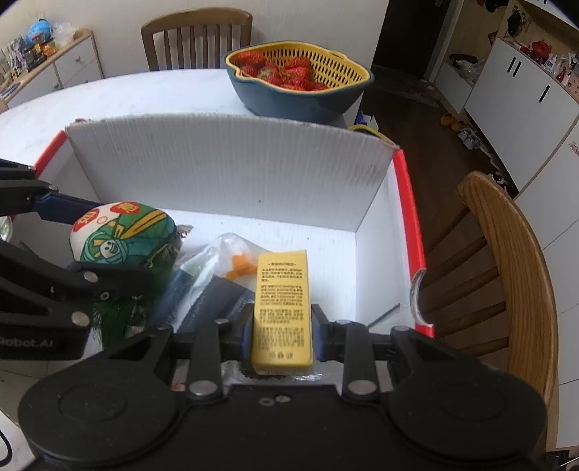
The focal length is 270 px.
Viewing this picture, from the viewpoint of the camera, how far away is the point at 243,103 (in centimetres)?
36.4

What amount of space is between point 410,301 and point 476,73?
8.480 ft

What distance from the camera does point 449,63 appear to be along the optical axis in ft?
6.01

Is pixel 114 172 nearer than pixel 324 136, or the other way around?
pixel 324 136

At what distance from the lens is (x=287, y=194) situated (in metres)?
0.23

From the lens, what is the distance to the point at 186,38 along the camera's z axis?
2.687 feet

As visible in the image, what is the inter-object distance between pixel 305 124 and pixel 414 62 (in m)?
3.01

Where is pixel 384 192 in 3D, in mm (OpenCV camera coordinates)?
(75, -41, 188)

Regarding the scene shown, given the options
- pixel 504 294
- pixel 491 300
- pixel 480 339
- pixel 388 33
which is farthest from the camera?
pixel 388 33

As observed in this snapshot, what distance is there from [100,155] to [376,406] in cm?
26.2

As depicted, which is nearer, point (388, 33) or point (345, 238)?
point (345, 238)

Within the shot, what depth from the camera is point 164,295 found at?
6.18 inches

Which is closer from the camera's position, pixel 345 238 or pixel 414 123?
pixel 345 238

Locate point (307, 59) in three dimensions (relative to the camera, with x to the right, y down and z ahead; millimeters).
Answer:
(37, -297, 352)

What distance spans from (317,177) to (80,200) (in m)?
0.17

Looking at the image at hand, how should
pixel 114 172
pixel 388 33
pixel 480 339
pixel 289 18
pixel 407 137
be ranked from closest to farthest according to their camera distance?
1. pixel 114 172
2. pixel 289 18
3. pixel 480 339
4. pixel 407 137
5. pixel 388 33

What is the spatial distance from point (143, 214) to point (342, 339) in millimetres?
138

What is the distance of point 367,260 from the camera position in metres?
0.21

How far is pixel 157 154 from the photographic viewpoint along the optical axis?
0.20 metres

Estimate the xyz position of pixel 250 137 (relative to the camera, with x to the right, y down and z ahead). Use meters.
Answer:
(-0.023, -0.078, 0.180)

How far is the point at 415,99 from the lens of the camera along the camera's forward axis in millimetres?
1997

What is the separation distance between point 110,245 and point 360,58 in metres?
1.25

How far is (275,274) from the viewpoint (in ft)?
0.48
